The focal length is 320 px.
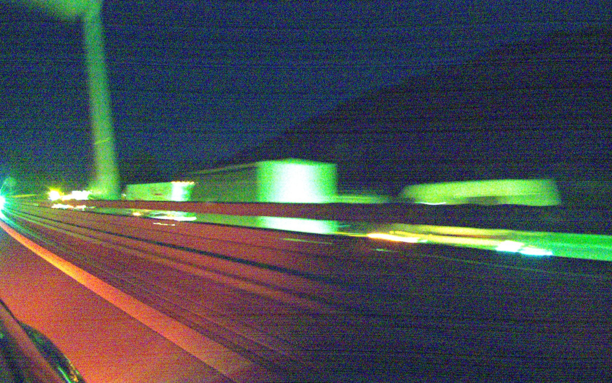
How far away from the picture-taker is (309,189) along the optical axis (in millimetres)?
10819

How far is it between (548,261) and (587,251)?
234mm

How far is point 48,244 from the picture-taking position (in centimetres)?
1013

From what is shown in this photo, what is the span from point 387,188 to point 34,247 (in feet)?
48.2

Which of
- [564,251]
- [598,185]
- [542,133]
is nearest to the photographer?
[564,251]

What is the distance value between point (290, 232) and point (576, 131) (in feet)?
265

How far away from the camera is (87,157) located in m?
11.0

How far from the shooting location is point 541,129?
69.7 meters

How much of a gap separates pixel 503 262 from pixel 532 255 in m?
0.15

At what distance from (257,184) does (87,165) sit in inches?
238

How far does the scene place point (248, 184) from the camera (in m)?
10.5

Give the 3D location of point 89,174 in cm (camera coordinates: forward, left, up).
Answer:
(1100, 732, 53)

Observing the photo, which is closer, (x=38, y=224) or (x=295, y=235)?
(x=295, y=235)

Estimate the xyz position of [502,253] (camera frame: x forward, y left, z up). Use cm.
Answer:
(197, -125, -38)

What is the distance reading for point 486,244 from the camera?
214cm

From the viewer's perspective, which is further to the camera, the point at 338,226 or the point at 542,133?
the point at 542,133

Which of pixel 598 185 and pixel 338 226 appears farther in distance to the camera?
pixel 598 185

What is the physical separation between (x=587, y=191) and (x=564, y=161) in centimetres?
6013

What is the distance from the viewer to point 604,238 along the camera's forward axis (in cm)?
1550

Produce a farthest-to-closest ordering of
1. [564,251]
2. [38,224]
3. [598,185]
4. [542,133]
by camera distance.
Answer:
[542,133] > [598,185] > [38,224] > [564,251]

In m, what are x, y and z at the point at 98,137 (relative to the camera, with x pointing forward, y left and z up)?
(10.27, 6.54, 1.67)

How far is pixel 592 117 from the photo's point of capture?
6522 cm

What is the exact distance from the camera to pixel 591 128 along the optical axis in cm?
6270
